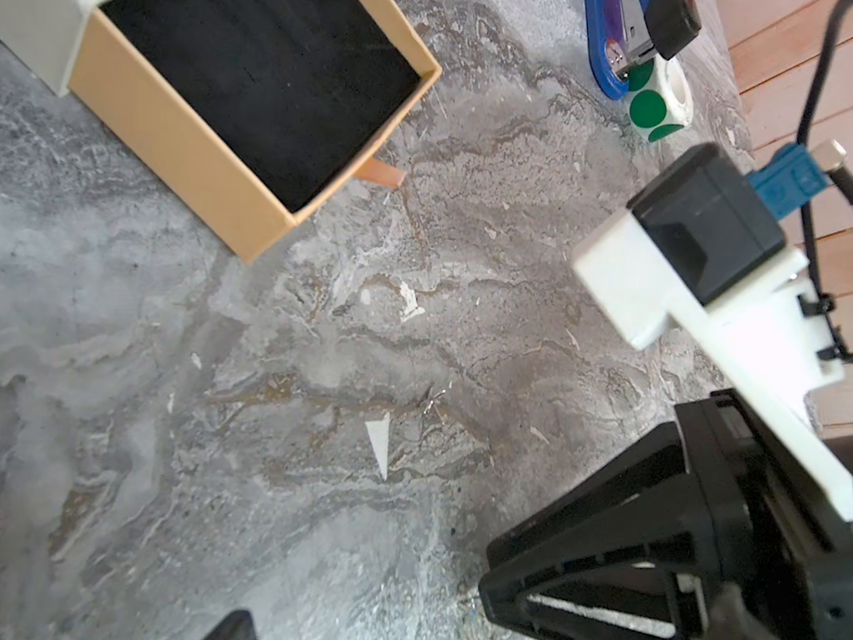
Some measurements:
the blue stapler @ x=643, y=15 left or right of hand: Right.
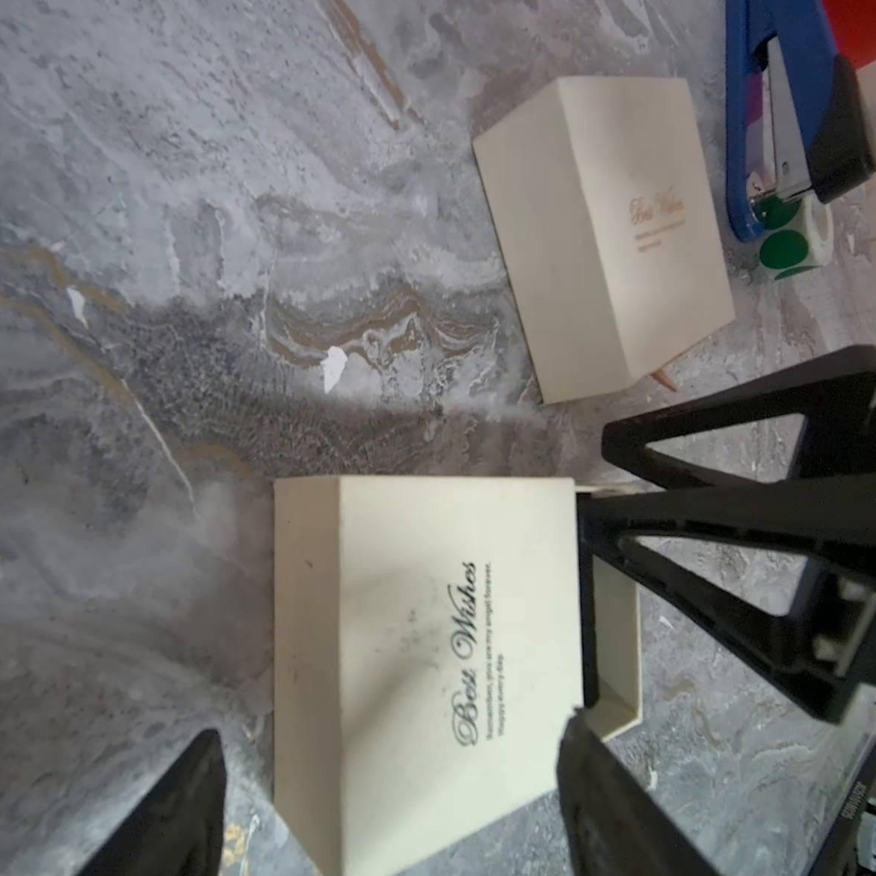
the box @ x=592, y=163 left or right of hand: Right.
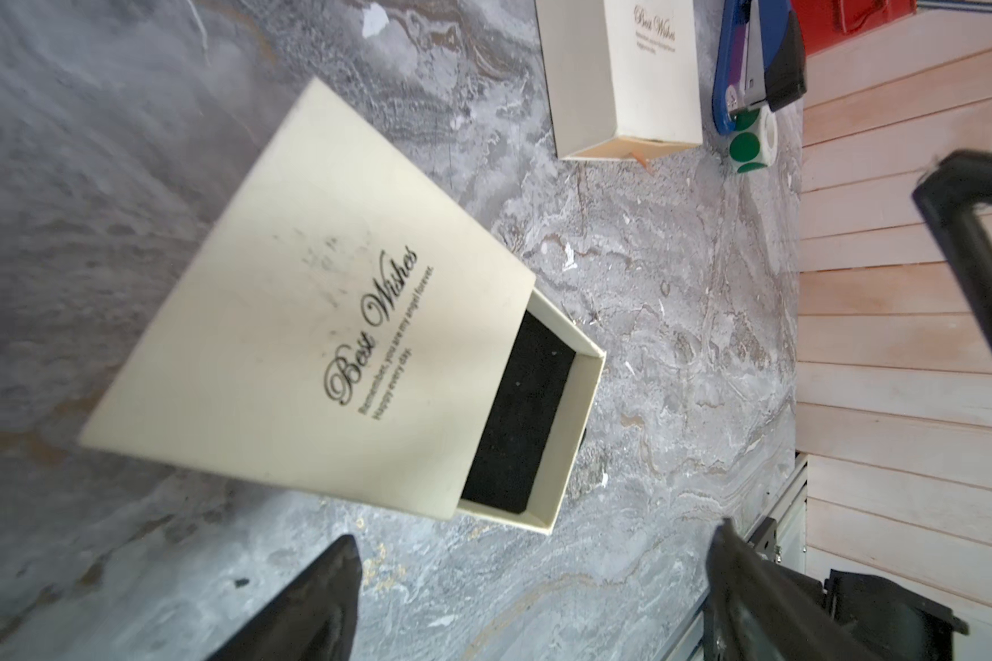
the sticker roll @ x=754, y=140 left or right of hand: Right.
